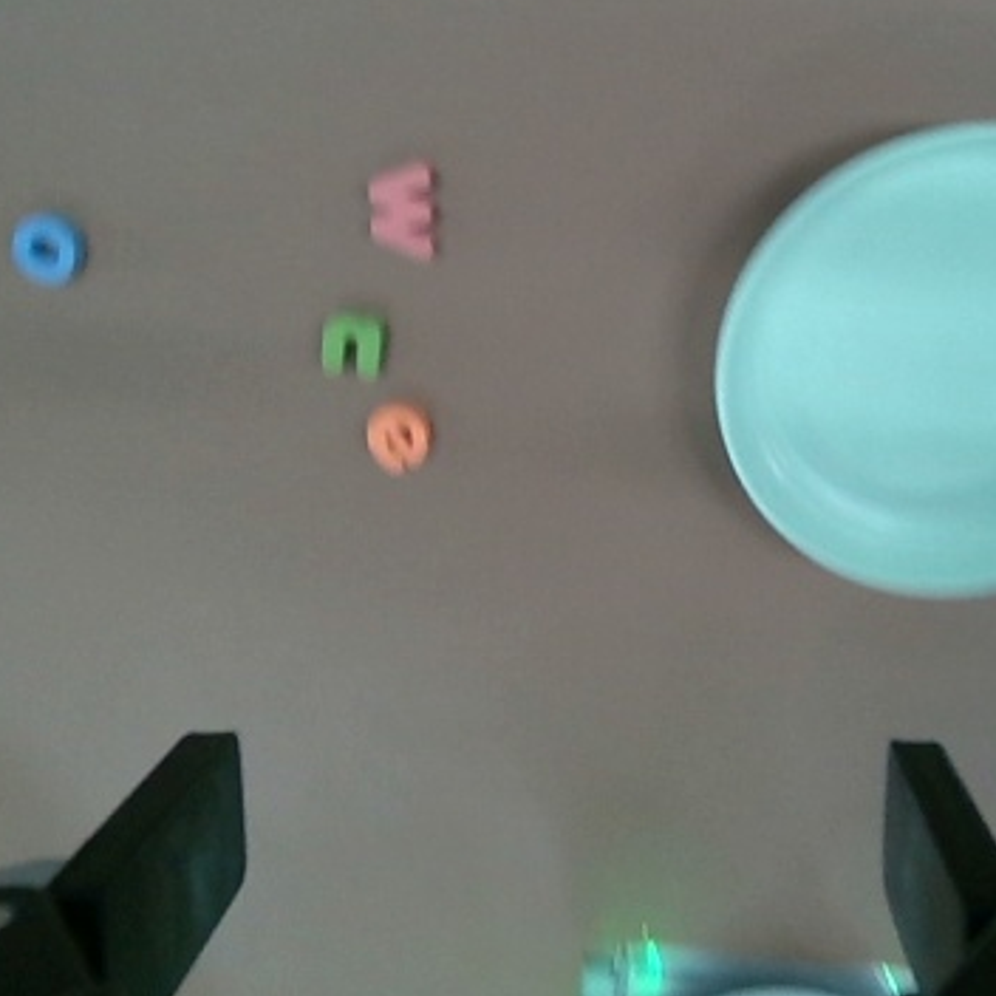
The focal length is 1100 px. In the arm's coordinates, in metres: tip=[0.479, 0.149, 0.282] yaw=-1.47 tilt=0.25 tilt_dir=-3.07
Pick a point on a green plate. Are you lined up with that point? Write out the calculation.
Green plate: at (969, 355)
Going straight down, the gripper lands at: (615, 253)
Gap right in the picture ≈ 0.144 m
Gap up in the picture ≈ -0.043 m
Picture right, in the arm's axes = (cos(yaw), sin(yaw)) = (cos(-1.47), sin(-1.47)) = (0.101, -0.995)
Picture up, in the arm's axes = (-sin(yaw), cos(yaw)) = (0.995, 0.101)
Move = gap right · picture right + gap up · picture up = 0.144 · (0.101, -0.995) + (-0.043) · (0.995, 0.101) = (-0.028, -0.148) m
Target = tip + move = (0.479, 0.149) + (-0.028, -0.148) = (0.451, 0.001) m
Length of the move = √((-0.028)² + (-0.148)²) = 0.151 m
Lined up (within 0.02 m)? 0.151 ≥ 0.02, so no
